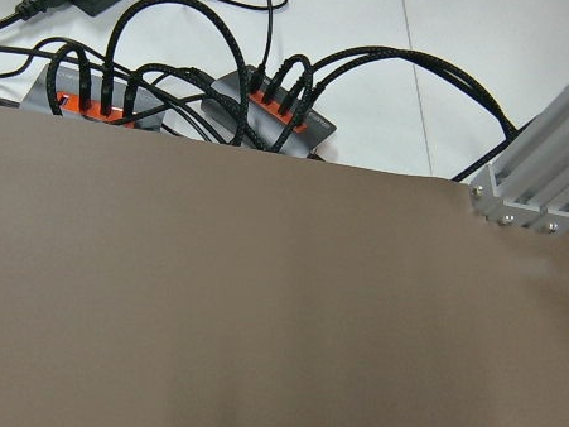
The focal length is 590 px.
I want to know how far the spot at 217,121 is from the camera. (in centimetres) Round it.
46
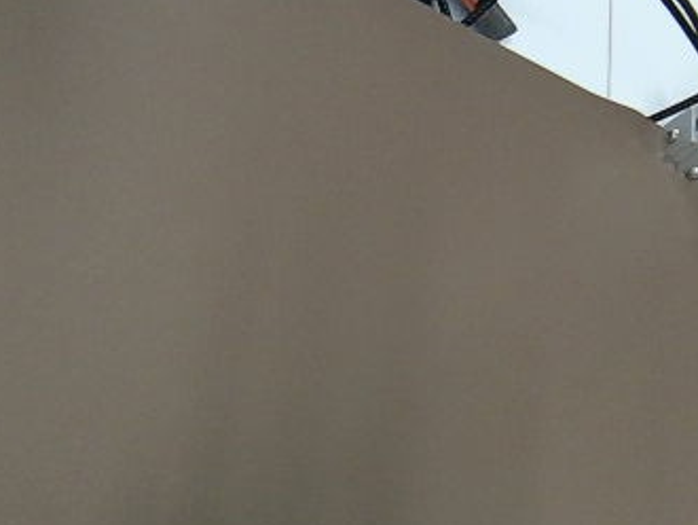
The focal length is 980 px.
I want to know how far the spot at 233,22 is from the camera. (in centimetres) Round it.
46
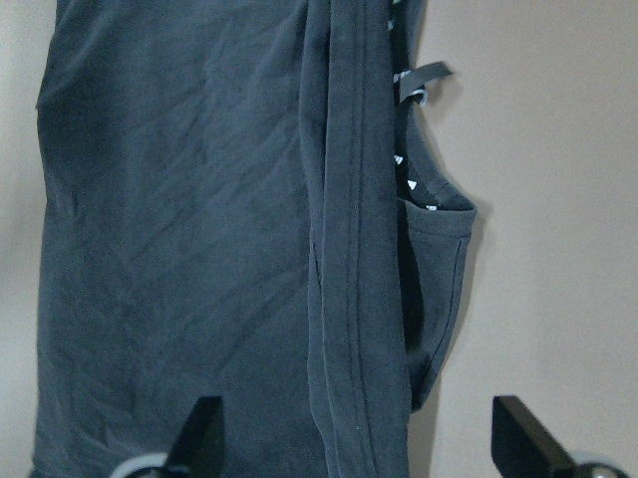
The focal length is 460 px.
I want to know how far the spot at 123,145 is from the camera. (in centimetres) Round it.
43
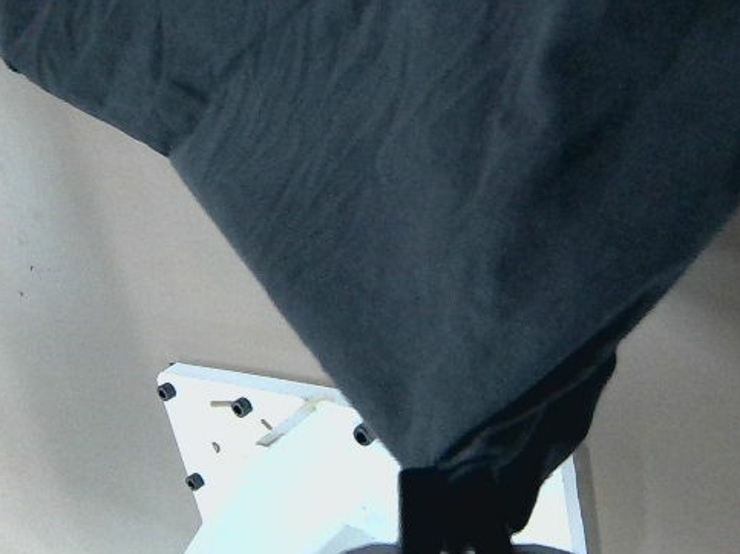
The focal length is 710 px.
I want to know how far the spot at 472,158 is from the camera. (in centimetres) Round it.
19
